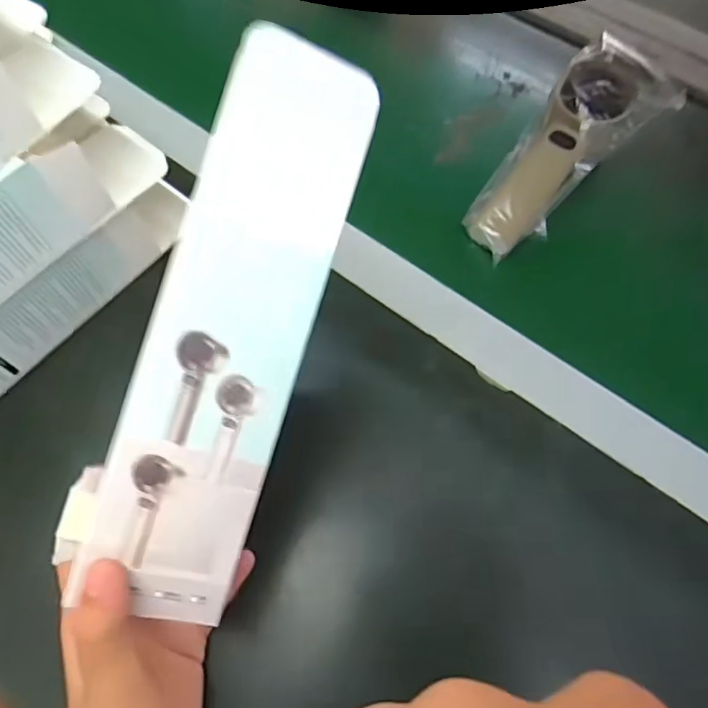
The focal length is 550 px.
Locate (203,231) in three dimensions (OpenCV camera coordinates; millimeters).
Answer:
(-57, -47, 207)

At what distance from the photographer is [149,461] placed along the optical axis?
0.686ft

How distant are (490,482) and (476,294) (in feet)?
2.371

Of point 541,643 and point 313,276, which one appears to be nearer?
point 313,276

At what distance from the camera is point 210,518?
219 millimetres

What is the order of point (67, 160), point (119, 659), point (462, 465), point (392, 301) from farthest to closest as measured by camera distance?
point (392, 301), point (462, 465), point (67, 160), point (119, 659)

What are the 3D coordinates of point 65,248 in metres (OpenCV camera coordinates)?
(-0.168, -0.061, 0.317)

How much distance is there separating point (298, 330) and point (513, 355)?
0.181 metres

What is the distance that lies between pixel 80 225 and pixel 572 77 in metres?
0.352

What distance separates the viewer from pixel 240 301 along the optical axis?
0.215m

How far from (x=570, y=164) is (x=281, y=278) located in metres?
0.273

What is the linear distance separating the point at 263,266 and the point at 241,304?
0.69 inches

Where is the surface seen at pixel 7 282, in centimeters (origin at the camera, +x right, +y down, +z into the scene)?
(-18.9, -3.9, 29.8)

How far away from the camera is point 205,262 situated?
209mm

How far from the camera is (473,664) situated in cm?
31.6

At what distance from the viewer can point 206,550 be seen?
0.717 ft

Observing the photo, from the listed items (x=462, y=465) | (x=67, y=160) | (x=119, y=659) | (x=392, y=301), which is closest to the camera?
(x=119, y=659)

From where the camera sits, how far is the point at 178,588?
0.215 meters

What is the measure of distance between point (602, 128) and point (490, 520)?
28.5 cm

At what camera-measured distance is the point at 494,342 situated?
359 mm

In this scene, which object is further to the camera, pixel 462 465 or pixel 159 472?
pixel 462 465

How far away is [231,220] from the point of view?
210 millimetres
